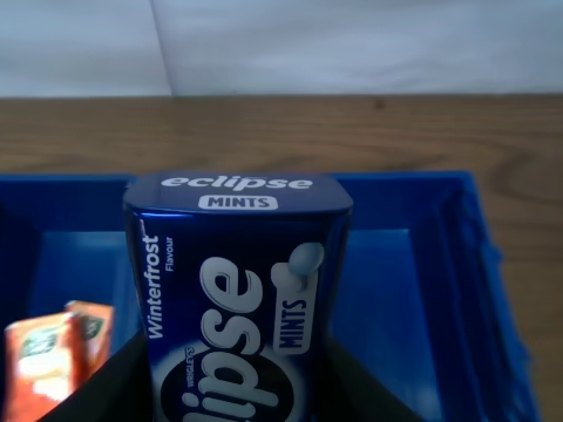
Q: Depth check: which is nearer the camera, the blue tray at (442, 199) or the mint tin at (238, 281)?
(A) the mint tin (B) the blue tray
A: (A)
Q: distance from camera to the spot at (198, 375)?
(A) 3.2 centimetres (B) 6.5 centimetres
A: (B)
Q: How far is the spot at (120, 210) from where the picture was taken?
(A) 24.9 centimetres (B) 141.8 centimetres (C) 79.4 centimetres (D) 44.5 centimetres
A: (A)
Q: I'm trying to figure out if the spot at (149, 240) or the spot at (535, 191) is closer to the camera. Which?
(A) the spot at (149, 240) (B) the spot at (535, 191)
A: (A)
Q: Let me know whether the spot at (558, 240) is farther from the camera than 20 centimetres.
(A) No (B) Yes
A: (B)
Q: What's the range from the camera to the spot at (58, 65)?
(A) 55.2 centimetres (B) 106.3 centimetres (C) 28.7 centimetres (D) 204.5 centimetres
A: (C)
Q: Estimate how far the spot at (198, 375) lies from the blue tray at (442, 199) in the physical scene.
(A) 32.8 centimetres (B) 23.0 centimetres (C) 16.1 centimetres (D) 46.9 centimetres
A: (B)
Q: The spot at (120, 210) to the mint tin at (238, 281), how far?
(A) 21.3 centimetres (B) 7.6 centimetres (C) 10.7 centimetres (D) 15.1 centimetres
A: (A)
